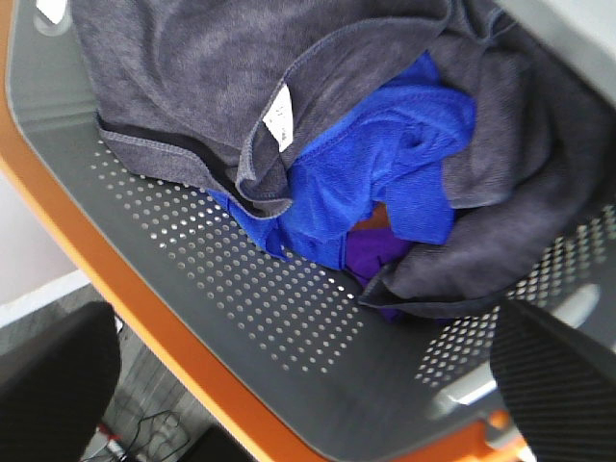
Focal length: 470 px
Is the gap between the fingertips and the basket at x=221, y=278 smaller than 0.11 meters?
Nope
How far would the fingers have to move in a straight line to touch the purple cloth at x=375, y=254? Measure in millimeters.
approx 273 millimeters
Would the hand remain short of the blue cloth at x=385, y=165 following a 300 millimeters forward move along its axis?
Nope
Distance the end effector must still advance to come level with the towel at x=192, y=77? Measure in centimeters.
Something like 24 centimeters.
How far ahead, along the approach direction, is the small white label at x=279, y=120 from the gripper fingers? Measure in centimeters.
The small white label at x=279, y=120: 17 centimeters.
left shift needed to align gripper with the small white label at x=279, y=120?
Yep
